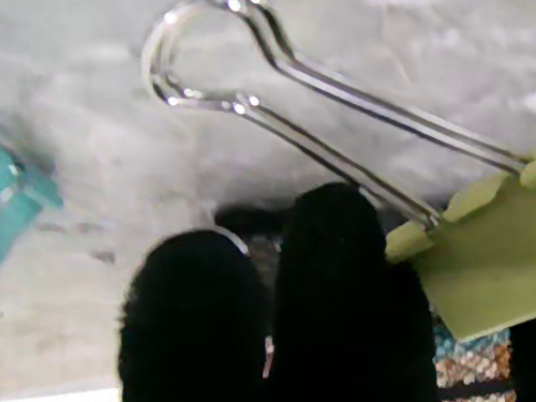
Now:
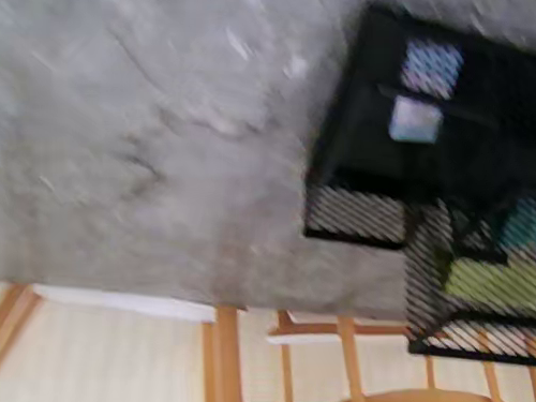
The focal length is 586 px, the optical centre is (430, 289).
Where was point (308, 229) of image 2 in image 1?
hidden
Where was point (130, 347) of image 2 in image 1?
out of view
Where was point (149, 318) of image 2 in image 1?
out of view
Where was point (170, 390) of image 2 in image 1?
out of view
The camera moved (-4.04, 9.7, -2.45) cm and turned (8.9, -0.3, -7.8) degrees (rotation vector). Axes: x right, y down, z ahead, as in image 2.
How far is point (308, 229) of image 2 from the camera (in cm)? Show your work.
Same point in image 1: hidden, so can't triangulate
Estimated depth ≈ 27.4 cm
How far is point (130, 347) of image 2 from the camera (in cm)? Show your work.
Same point in image 1: out of view, so can't triangulate
Estimated depth ≈ 41.6 cm
